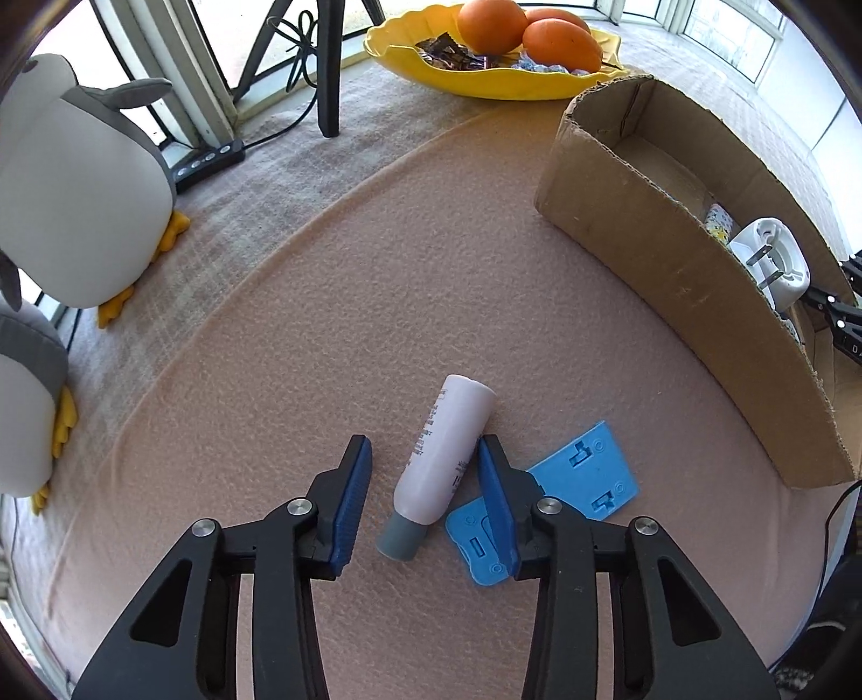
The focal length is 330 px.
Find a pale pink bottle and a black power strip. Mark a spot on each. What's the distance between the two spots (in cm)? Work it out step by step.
Pale pink bottle: at (447, 447), depth ≈ 11.1 cm
Black power strip: at (210, 162), depth ≈ 18.3 cm
Offset across the image ≈ 25.0 cm
Depth offset = 18.3 − 11.1 = 7.2 cm
Straight-line distance = √(offset across the image² + depth offset²) = √(25.0² + 7.2²) = 26.0 cm
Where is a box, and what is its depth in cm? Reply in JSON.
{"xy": [674, 280], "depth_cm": 11.0}
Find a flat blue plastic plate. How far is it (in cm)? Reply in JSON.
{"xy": [588, 474], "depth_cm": 11.4}
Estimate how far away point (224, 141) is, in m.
0.193
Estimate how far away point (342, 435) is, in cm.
13.0
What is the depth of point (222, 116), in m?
0.177
